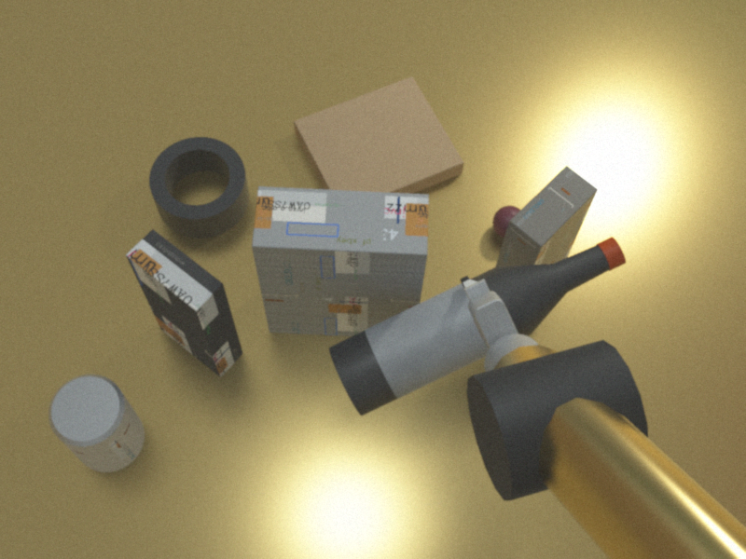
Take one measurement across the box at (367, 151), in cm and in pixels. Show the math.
True size ~ 16.7 cm
Edges: (315, 171), (440, 124)
Size in the image = sqrt((440 - 315)**2 + (171 - 124)**2) = 134 px
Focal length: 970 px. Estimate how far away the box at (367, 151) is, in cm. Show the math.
Distance from the camera = focal length * true size / size in the image = 970 * 16.7 / 134 = 120.9 cm
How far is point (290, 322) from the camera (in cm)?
107.2
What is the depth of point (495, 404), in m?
0.632
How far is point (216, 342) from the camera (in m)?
1.001
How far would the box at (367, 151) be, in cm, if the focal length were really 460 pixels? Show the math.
Distance from the camera = focal length * true size / size in the image = 460 * 16.7 / 134 = 57.3 cm
